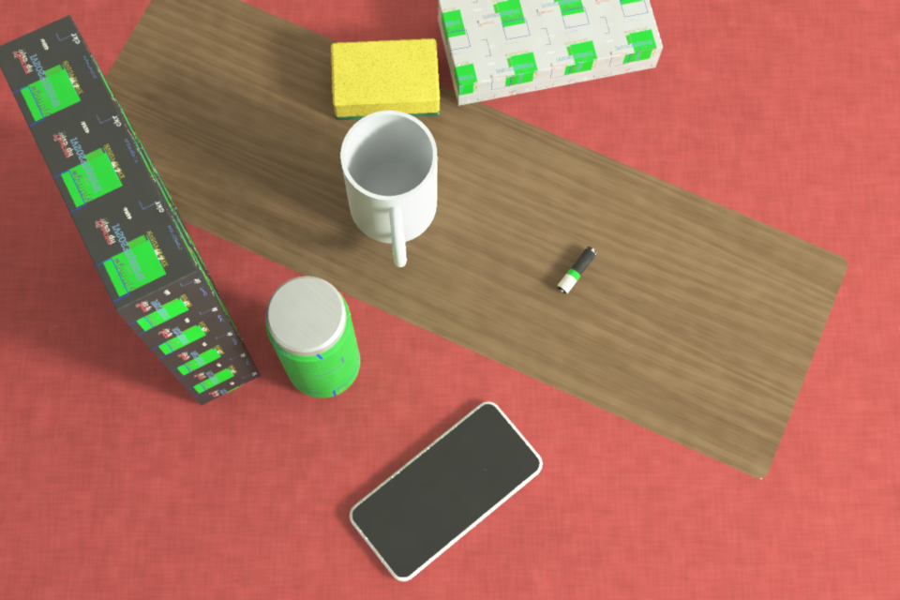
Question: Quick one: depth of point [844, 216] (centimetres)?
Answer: The camera sees point [844, 216] at a depth of 106.2cm.

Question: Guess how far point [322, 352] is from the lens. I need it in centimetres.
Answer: The distance from the camera to point [322, 352] is 87.6cm.

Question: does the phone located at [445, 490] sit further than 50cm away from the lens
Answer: yes

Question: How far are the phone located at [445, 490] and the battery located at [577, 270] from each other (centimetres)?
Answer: The vector from the phone located at [445, 490] to the battery located at [577, 270] has a length of 21.2cm.

